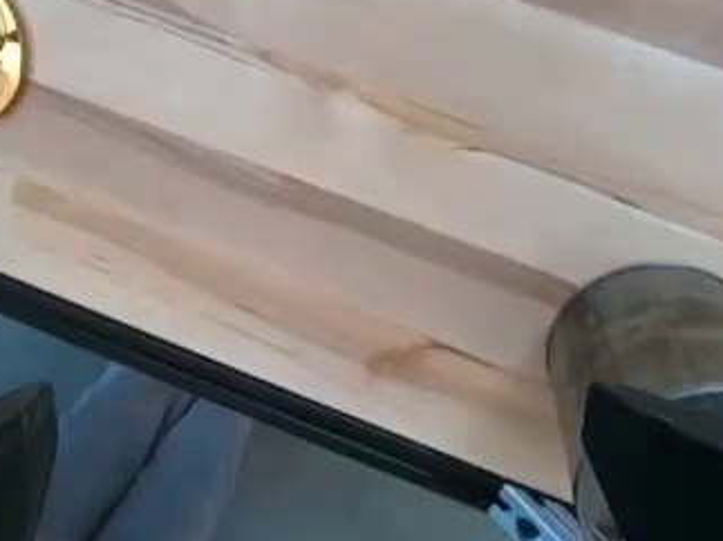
- Report the depth value at the surface at (659, 376). (Unit: cm)
= 21.8
- Which one is closer up, the surface at (679, 307) or the surface at (220, 492)?
= surface at (679, 307)
- What's the z-distance of the surface at (21, 293) from the camera (cm)?
= 33.3
- Distance of the surface at (569, 215) from camera < 10 cm? (yes/no)
= No
